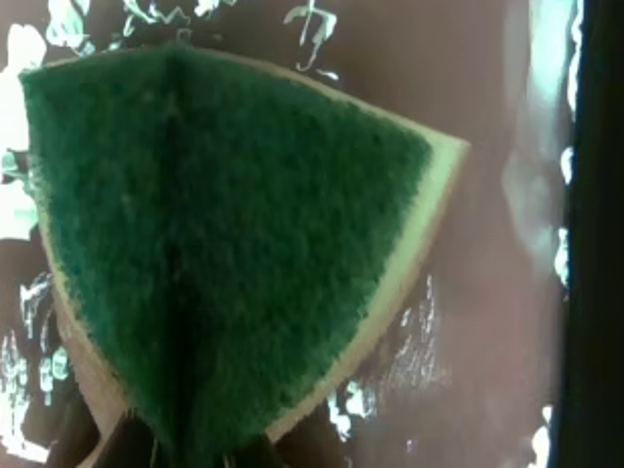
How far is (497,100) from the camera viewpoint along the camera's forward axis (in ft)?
0.342

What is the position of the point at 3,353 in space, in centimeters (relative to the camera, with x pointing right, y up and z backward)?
(-5.1, -2.0, -10.3)

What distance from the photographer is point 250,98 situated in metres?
0.078

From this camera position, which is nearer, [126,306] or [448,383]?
[126,306]

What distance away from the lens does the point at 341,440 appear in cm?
11.5

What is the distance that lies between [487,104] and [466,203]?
0.050 feet

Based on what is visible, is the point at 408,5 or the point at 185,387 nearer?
the point at 185,387

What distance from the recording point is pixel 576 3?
10.1 centimetres

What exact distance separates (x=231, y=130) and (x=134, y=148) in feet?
0.039

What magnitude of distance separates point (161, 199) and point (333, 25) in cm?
4.0

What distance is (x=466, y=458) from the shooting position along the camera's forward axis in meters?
0.118

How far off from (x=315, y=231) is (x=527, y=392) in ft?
0.180

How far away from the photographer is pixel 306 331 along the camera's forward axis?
83 millimetres

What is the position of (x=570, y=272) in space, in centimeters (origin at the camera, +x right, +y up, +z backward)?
(3.9, -0.6, -11.1)

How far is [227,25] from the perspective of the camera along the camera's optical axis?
9.6 cm

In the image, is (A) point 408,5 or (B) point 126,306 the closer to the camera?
(B) point 126,306

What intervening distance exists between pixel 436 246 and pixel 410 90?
0.081 feet

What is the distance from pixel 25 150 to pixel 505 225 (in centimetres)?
7.5

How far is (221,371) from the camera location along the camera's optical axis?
0.080 m

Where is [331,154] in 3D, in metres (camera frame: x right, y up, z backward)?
(0.002, 0.010, -0.081)

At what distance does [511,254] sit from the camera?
0.110 metres
